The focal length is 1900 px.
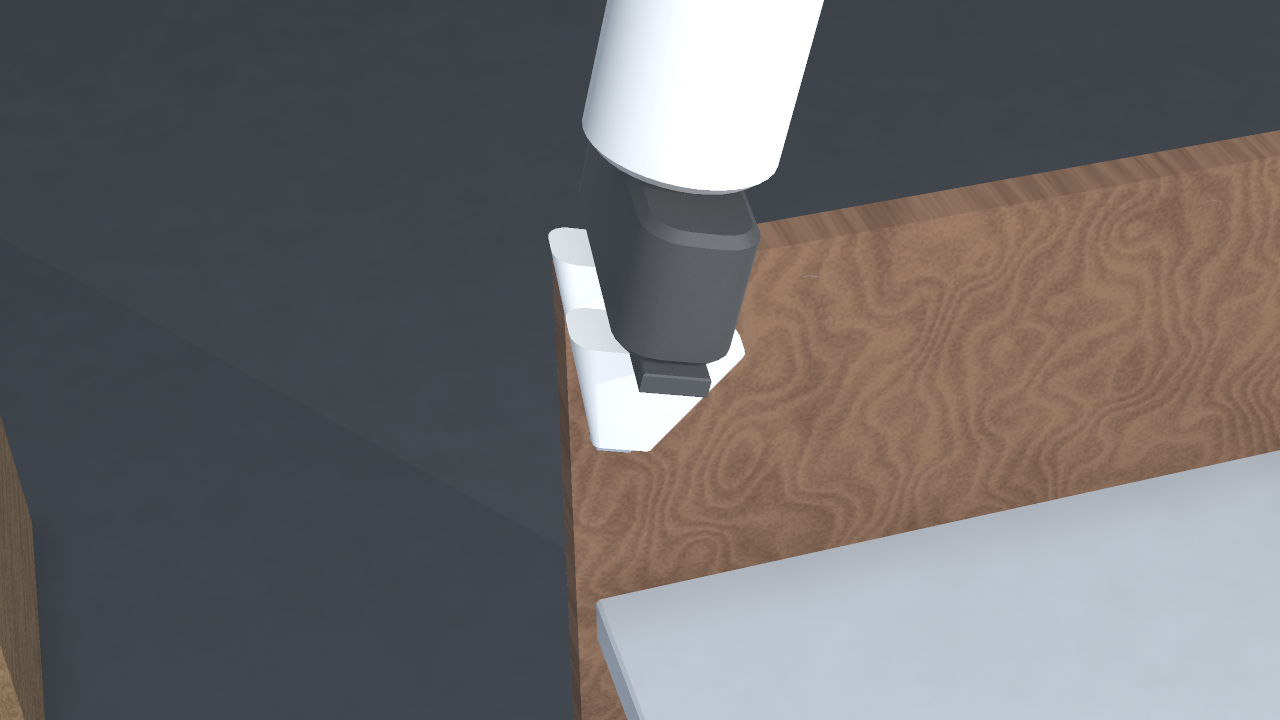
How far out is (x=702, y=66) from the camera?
467 mm

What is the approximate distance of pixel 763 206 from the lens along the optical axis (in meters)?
2.58

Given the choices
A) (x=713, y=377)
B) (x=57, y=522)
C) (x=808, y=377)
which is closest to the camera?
(x=713, y=377)

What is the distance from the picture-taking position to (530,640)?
197.7 centimetres

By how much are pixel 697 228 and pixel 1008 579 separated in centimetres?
54.7

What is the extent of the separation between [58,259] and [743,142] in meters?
2.17

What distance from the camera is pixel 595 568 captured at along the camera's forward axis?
3.116ft

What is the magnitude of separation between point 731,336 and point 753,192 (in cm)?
212.7

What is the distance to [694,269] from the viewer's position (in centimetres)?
47.6

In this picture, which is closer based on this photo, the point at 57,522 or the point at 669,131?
the point at 669,131

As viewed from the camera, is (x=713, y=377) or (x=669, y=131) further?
(x=713, y=377)

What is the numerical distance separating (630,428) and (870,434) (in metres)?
0.43

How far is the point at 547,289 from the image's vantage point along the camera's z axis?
244.1 centimetres

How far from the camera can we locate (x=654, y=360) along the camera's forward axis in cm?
49.2

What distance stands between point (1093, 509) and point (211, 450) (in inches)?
55.38

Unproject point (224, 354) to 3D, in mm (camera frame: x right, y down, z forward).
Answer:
(-513, -7, 2345)

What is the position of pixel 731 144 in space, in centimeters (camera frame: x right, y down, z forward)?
(2.3, -5.5, 48.1)

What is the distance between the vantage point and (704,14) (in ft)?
1.51

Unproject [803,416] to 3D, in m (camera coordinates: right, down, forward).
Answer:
(0.080, 0.028, 0.925)

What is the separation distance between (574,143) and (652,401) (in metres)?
2.21

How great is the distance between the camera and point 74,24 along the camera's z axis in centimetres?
298.1

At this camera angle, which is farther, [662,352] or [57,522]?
[57,522]

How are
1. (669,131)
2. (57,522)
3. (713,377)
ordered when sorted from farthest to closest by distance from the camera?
(57,522) → (713,377) → (669,131)
